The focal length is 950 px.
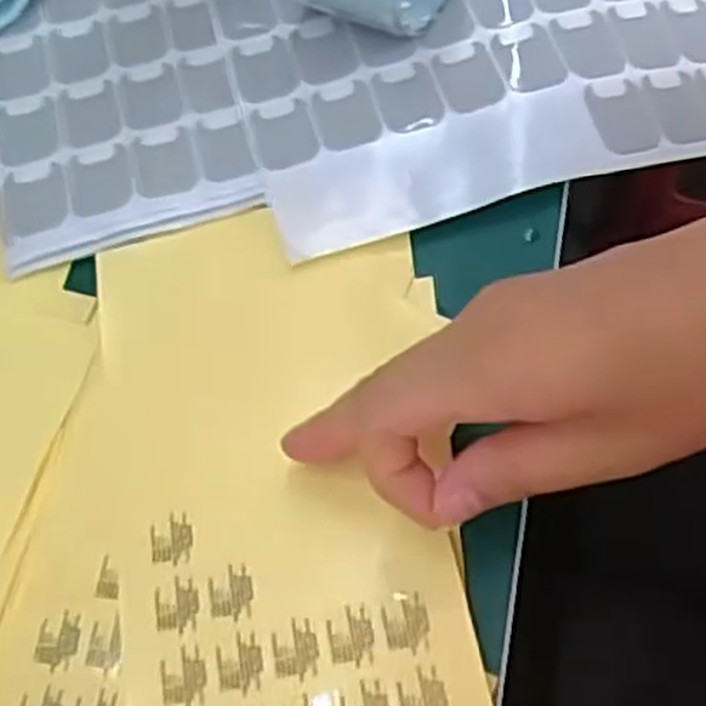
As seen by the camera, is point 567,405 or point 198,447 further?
point 198,447

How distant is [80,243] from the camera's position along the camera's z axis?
14.76 inches

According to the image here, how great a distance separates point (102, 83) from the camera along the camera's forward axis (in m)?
0.41

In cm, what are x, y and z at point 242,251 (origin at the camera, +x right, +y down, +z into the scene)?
(-4.2, -3.9, 36.2)

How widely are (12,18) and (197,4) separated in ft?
0.27

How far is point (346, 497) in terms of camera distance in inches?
12.48

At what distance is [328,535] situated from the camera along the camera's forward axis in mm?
310

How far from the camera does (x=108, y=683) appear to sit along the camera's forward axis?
0.972 ft

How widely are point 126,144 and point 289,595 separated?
19.9 cm

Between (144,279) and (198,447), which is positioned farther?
(144,279)

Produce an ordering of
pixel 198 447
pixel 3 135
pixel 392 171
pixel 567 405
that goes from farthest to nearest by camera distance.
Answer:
pixel 3 135 → pixel 392 171 → pixel 198 447 → pixel 567 405

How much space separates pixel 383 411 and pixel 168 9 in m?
0.26

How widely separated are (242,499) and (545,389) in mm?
125

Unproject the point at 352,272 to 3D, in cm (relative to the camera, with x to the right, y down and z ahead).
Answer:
(0.0, -3.0, 35.6)

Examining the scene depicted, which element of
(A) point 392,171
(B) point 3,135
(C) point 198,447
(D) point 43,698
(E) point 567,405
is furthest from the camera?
(B) point 3,135

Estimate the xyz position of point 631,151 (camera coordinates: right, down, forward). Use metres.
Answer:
(0.110, -0.079, 0.367)

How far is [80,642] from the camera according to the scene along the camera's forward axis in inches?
11.95

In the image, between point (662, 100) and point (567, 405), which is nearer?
point (567, 405)

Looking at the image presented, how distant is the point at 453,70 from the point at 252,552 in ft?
0.69

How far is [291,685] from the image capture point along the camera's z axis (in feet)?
0.94

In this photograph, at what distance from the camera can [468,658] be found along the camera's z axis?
0.946 feet

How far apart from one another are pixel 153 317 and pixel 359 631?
13.8 centimetres

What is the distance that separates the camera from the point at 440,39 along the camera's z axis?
39.2 centimetres
